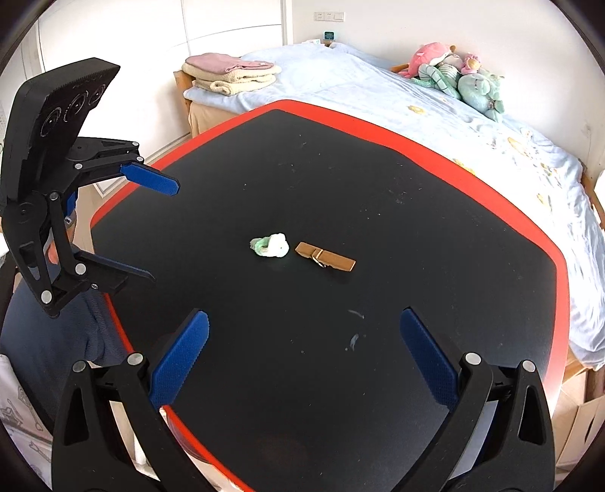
From where the camera stands, is the point at (280, 432) or the point at (397, 289) closer?
Options: the point at (280, 432) | the point at (397, 289)
Answer:
the point at (280, 432)
From where the camera stands, is the point at (394, 218) or the point at (253, 130) closer?
Options: the point at (253, 130) | the point at (394, 218)
Answer:
the point at (394, 218)
From where the camera stands, is the point at (436, 228) or the point at (200, 385) closer?
Options: the point at (200, 385) | the point at (436, 228)
Answer:
the point at (200, 385)
What's the camera depth reading for the point at (217, 206)?
Options: 14.0 cm | 7.1 cm | 27.6 cm | 3.6 cm
Answer:
27.6 cm
So how far is the point at (394, 218) from the point at (253, 130)?
Options: 66.1 cm | 30.4 cm
Answer:
30.4 cm
